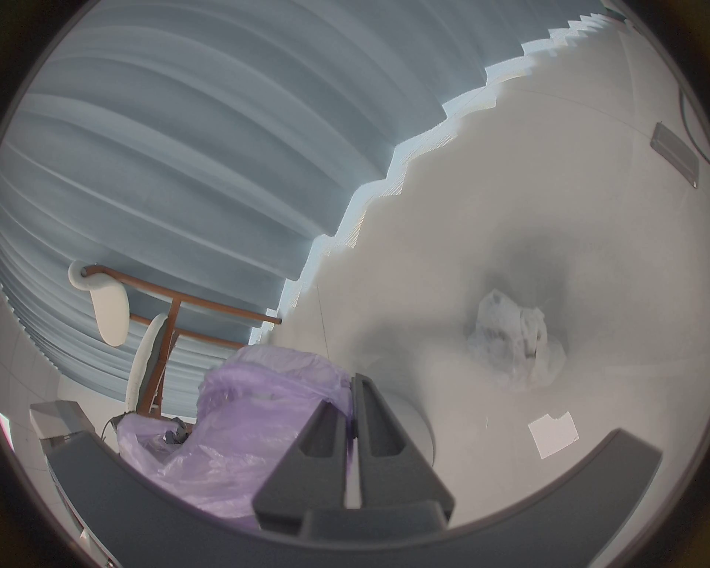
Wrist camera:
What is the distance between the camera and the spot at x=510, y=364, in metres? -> 0.150
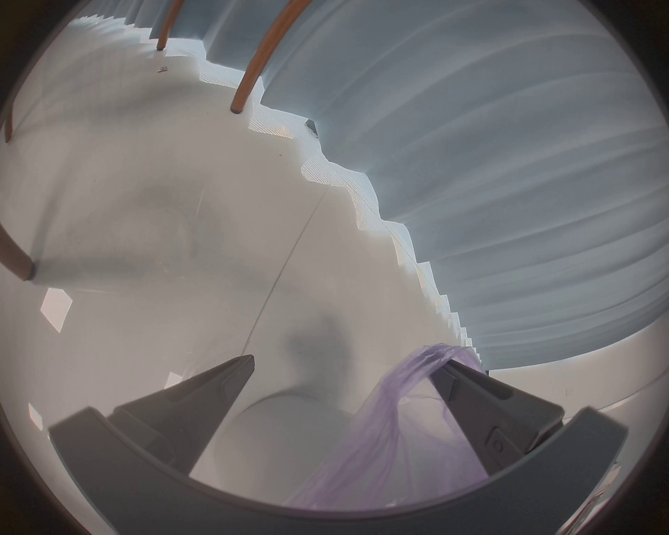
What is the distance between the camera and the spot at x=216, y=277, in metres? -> 0.198
